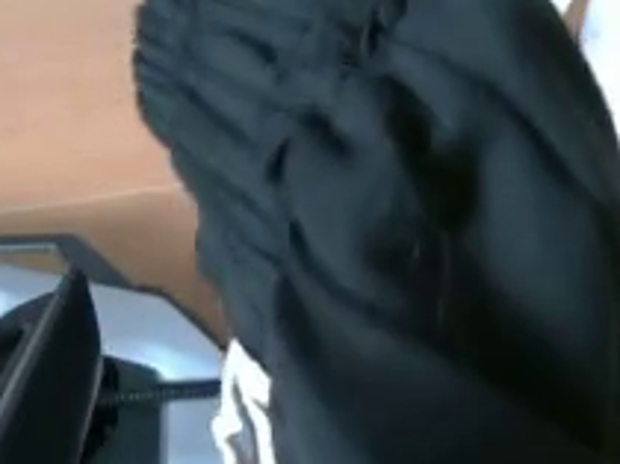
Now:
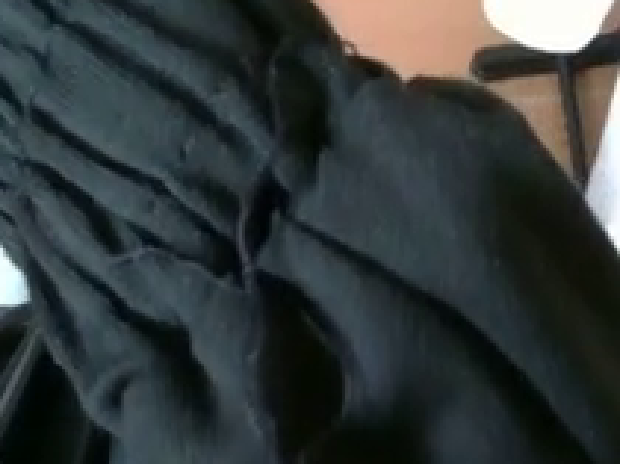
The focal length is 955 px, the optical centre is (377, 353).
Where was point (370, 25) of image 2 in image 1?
hidden
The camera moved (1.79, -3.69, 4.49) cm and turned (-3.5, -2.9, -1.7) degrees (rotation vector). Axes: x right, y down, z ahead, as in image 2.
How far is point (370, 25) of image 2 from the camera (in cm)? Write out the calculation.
Match in image 1: hidden, so can't triangulate
Depth ≈ 136.6 cm
